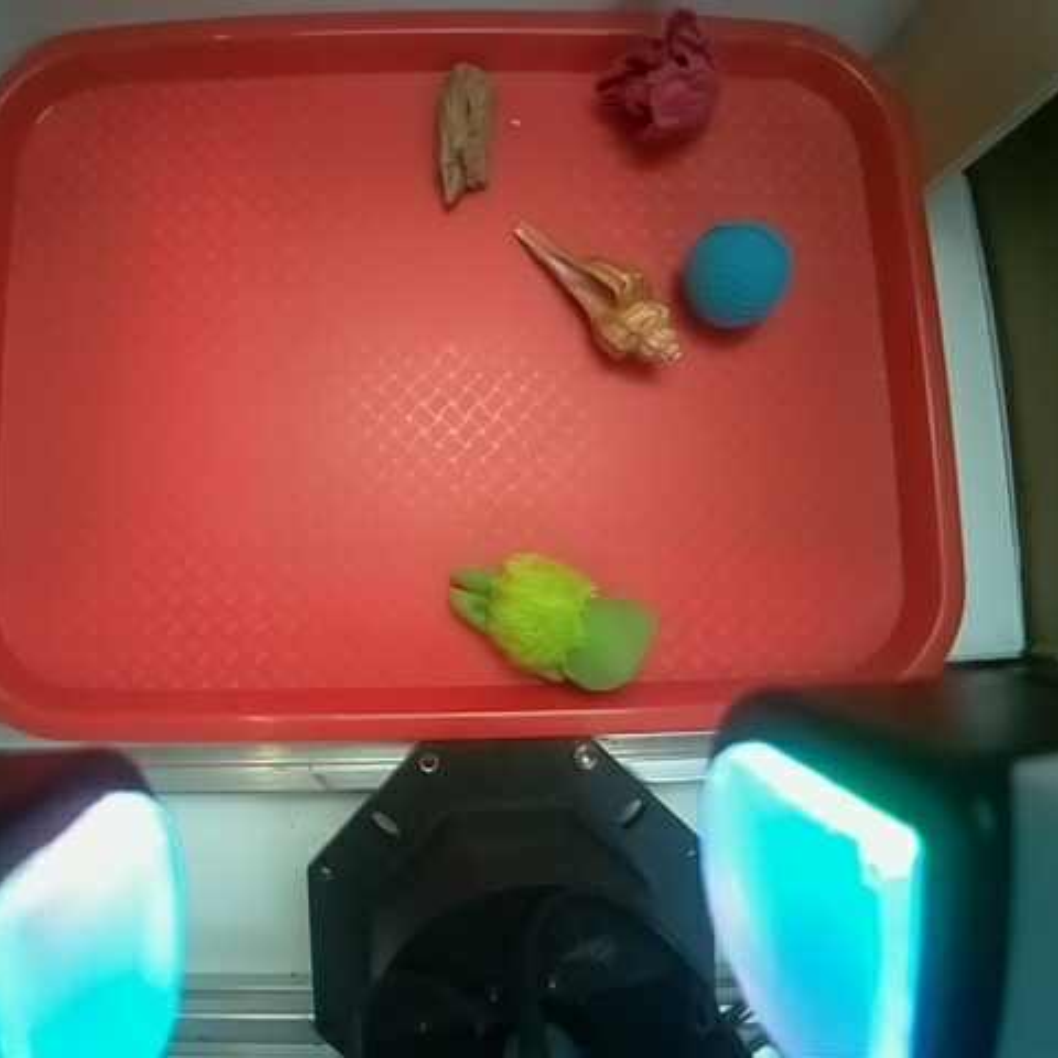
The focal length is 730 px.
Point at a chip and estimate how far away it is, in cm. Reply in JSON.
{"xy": [466, 131], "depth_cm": 29.2}
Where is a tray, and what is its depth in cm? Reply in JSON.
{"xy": [221, 441], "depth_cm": 29.1}
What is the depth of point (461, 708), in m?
0.270
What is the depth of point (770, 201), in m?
0.300
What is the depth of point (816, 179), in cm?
30.2
